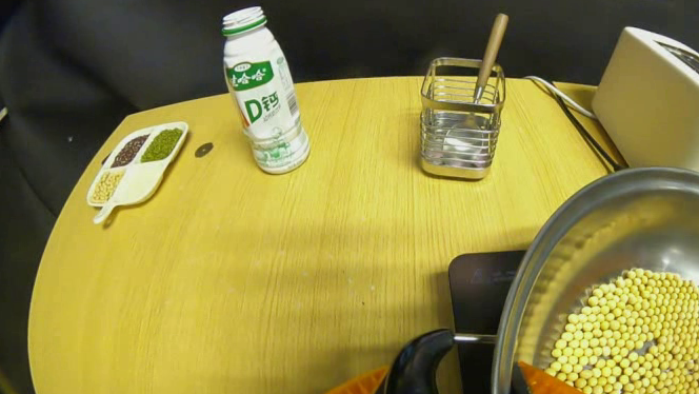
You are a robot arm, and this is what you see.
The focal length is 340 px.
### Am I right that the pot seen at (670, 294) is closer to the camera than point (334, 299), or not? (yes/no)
yes

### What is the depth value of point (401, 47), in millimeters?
545 millimeters

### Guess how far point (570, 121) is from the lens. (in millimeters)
384 millimeters

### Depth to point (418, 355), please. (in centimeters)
11.4 centimeters

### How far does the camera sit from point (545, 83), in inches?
17.4 inches

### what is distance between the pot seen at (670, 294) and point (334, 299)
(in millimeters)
266 millimeters

